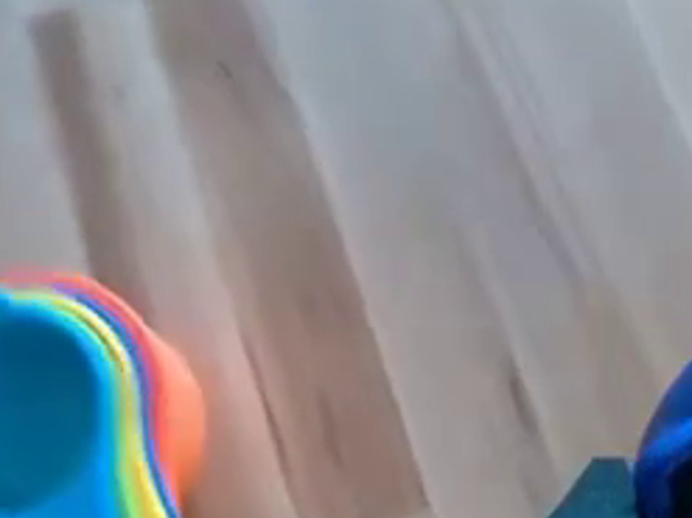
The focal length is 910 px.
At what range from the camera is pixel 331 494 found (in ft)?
1.029

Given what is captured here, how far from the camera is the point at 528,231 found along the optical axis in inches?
13.10

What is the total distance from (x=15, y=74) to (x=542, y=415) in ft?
0.786

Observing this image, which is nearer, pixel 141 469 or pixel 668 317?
pixel 141 469

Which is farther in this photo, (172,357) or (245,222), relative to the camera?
(245,222)

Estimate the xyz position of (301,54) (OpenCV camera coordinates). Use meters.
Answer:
(-0.015, -0.078, 0.373)

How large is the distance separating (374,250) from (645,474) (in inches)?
9.93

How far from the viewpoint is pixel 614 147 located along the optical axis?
338 millimetres

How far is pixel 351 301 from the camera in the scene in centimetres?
33.5

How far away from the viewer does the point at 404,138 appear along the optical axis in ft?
1.159

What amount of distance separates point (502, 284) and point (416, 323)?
0.034 meters

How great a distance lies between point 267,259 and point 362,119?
6.5 centimetres

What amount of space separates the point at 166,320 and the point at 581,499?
272mm

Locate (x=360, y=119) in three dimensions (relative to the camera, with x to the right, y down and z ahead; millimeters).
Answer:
(7, -53, 359)

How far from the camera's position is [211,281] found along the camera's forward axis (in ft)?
1.139

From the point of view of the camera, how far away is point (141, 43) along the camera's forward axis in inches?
15.18

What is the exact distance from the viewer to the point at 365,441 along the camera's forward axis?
1.042 ft

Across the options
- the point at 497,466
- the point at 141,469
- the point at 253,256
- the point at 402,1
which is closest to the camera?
the point at 141,469

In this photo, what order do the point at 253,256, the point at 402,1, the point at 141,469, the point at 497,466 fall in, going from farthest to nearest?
the point at 402,1
the point at 253,256
the point at 497,466
the point at 141,469

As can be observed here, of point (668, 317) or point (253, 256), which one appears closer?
point (668, 317)

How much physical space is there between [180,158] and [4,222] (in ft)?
0.218

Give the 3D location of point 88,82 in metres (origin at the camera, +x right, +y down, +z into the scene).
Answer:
(-0.094, -0.066, 0.383)

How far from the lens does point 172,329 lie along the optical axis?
1.128 ft
